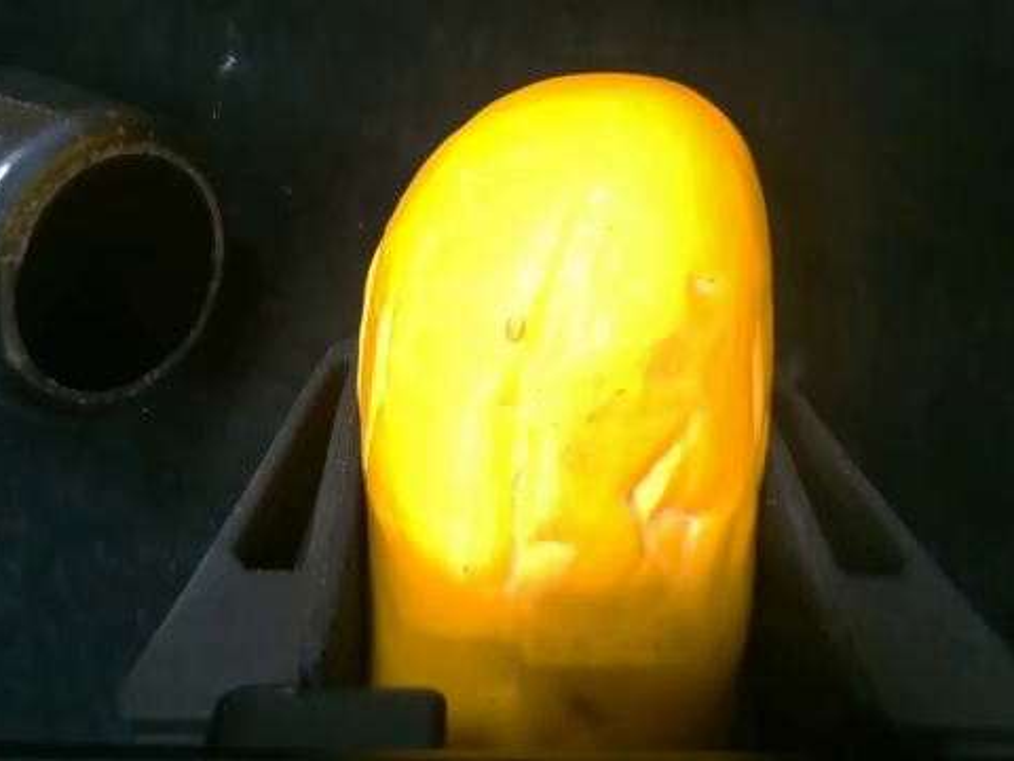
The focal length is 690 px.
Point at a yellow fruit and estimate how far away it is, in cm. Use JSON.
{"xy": [567, 339], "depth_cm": 8.4}
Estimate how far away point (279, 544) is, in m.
0.09
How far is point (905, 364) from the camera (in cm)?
11.4
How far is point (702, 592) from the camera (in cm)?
8.6
